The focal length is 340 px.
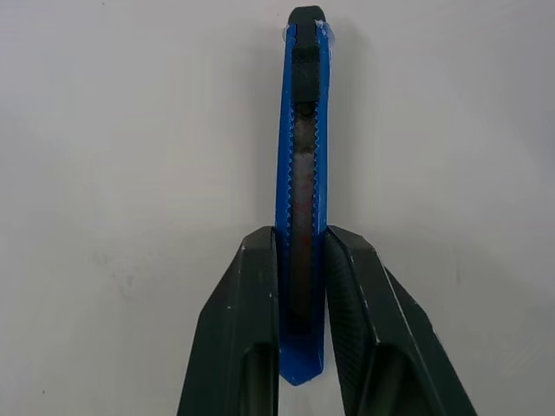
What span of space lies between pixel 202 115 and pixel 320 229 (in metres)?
0.059

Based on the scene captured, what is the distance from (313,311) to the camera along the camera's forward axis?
0.088 m

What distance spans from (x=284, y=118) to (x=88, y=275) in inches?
3.14

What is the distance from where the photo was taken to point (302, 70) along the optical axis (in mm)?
101

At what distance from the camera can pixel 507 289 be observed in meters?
0.093

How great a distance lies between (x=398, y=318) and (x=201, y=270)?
5.9 cm

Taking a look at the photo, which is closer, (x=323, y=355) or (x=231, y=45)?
(x=323, y=355)

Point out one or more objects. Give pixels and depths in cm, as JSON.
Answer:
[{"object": "blue cutter", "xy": [302, 172], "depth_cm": 9.6}]

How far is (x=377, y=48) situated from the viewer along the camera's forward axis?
0.116 m

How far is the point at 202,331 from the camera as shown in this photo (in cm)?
6.2

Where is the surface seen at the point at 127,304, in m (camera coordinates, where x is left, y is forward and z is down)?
(0.046, 0.104, 0.029)

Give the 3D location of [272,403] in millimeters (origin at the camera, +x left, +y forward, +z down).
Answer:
(1, 66, 38)

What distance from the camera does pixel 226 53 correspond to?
12.5 centimetres

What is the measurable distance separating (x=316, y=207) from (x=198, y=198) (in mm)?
39

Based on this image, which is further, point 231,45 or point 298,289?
point 231,45

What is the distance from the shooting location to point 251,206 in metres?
0.102

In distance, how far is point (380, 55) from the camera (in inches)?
4.53

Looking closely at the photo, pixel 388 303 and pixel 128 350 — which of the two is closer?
pixel 388 303
